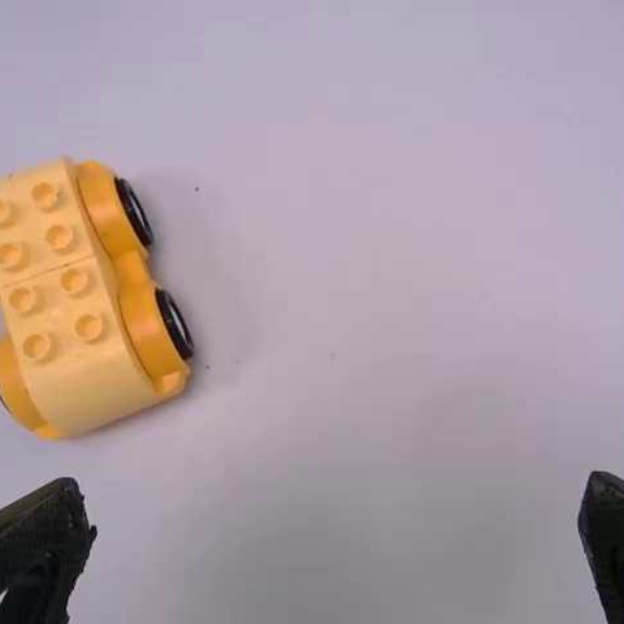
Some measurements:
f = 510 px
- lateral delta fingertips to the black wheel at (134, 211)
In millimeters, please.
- 72 mm to the left
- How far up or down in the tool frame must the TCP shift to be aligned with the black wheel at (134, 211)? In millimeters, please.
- 27 mm up
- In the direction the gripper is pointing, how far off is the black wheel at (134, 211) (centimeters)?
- approx. 11.1 cm
